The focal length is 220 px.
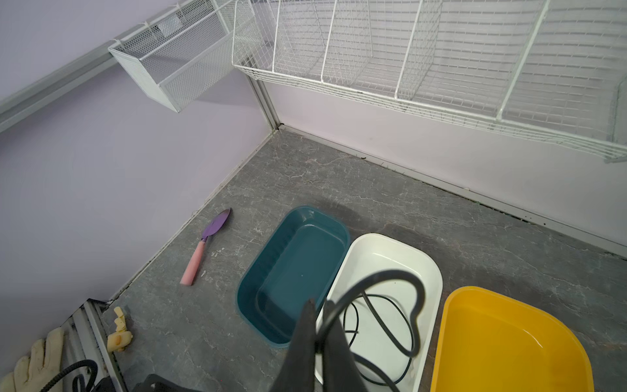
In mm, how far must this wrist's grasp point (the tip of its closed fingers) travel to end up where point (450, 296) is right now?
345

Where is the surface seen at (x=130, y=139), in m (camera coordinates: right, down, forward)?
(-0.445, -0.109, 0.523)

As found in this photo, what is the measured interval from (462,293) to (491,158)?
25.8cm

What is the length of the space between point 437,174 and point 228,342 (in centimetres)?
58.8

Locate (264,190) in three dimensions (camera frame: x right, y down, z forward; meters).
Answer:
(-0.158, 0.005, 0.656)

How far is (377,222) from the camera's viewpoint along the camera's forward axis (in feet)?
1.68

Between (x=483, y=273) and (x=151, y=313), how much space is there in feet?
2.39

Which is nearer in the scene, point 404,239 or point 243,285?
point 243,285

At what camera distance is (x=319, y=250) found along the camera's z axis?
50.5 centimetres

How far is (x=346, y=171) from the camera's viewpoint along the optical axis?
0.62 meters

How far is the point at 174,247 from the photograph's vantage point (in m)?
0.62

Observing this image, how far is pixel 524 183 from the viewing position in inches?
16.91

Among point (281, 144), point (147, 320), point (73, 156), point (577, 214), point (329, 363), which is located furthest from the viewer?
point (281, 144)

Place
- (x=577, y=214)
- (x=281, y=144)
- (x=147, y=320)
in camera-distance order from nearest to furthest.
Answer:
(x=577, y=214) < (x=147, y=320) < (x=281, y=144)

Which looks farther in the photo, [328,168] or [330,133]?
[330,133]

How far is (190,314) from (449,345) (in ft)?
1.72

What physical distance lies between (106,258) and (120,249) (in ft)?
0.11

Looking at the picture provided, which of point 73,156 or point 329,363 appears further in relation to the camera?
point 73,156

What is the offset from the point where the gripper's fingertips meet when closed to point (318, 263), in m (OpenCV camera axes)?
(0.005, 0.106, 0.394)

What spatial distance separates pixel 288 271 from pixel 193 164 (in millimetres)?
422

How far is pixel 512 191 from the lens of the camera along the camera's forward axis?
1.493ft

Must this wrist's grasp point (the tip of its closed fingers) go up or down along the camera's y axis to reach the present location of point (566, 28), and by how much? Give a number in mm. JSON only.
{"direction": "up", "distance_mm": 230}

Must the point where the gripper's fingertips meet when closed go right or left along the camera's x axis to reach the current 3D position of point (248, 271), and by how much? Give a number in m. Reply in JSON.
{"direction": "left", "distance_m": 0.141}

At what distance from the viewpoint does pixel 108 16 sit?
430mm

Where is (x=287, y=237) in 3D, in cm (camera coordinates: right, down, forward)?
(-7.1, 10.9, 52.3)

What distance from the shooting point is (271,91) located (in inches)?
29.04

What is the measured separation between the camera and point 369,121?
0.57 metres
